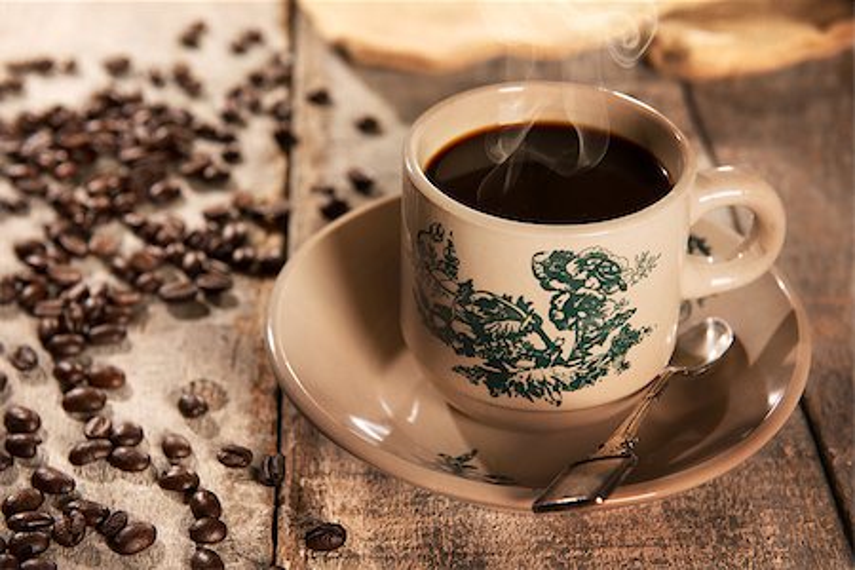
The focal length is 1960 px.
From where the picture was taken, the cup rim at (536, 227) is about 518 millimeters away.
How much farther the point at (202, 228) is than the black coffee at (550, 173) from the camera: 135 millimeters.
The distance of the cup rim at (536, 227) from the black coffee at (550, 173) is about 42 millimeters.
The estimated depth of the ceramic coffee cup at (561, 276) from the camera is 524 millimeters.
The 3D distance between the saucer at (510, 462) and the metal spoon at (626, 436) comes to 33 millimeters.
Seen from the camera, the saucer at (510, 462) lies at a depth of 551 millimeters.
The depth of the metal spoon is 547 millimeters.
